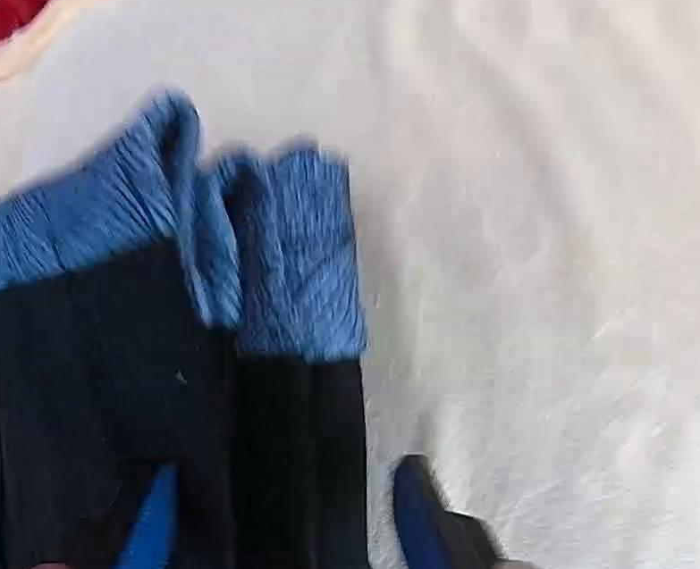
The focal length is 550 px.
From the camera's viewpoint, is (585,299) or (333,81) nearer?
(585,299)

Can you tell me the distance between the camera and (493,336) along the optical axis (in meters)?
0.153

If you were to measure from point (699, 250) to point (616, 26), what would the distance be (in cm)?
7.7

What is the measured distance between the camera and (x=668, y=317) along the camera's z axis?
0.438 ft

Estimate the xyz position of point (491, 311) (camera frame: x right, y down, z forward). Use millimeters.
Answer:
(41, 7, 155)

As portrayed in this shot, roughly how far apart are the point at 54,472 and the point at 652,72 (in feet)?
0.713

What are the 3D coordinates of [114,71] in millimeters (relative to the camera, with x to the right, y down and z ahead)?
(-126, -122, 270)

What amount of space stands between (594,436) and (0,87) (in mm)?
448

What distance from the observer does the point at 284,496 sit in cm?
11.5

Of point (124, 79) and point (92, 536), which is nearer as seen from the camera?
point (92, 536)

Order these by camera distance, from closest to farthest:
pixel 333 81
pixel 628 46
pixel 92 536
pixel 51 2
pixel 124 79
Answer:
pixel 92 536
pixel 628 46
pixel 333 81
pixel 124 79
pixel 51 2

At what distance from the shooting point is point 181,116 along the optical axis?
125mm

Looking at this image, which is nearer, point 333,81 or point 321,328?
point 321,328

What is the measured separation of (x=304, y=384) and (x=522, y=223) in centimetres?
8.0

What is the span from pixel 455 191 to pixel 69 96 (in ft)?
0.835

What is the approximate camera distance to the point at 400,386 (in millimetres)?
162

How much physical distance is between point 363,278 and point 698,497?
4.80 inches

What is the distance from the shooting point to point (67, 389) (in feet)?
0.443

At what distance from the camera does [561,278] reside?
14.8cm

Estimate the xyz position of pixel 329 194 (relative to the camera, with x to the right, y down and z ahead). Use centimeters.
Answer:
(-0.5, -2.4, 14.6)

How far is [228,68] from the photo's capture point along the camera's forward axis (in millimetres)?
226

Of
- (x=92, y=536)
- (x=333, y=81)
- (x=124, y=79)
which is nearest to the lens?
(x=92, y=536)

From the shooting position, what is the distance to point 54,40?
31.4cm
